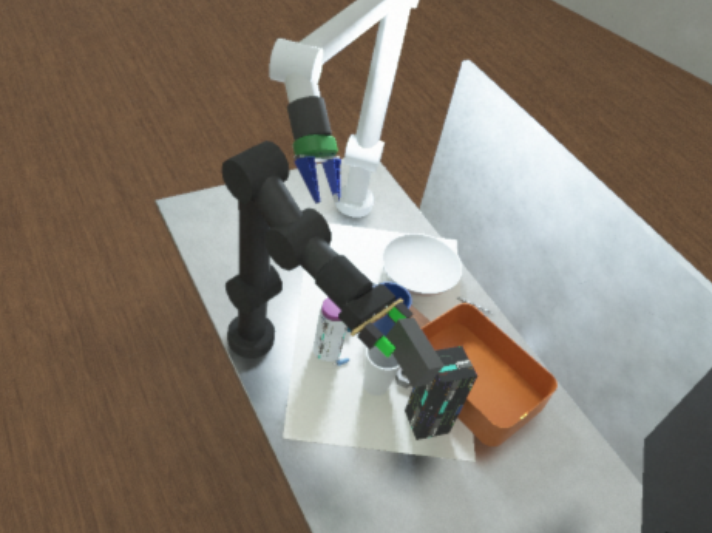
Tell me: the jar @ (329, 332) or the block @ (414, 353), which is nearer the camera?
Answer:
the block
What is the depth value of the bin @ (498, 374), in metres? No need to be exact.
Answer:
1.4 metres
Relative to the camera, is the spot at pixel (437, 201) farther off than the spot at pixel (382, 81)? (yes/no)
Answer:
yes
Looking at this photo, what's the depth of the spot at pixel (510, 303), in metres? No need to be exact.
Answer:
1.9 metres
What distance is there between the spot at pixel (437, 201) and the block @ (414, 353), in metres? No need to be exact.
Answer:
1.2 metres
